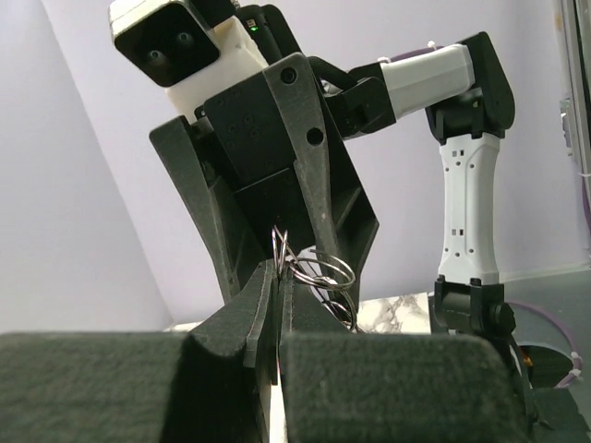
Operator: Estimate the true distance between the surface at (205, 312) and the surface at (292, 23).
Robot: The actual distance between the surface at (205, 312) and the surface at (292, 23) is close to 757 millimeters.
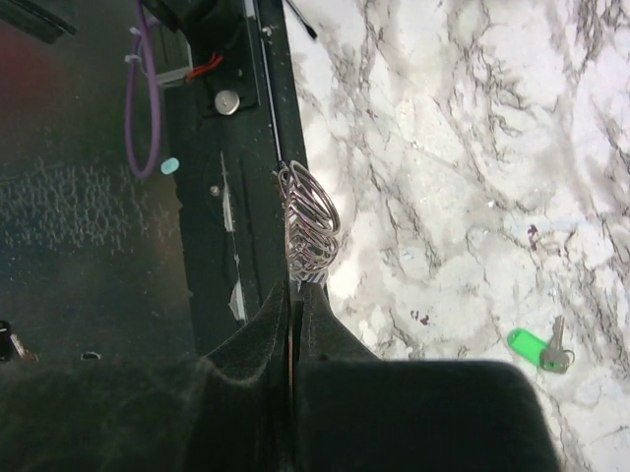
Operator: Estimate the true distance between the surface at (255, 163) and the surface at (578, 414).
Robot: The actual distance between the surface at (255, 163) and the surface at (578, 414) is close to 404 millimeters.
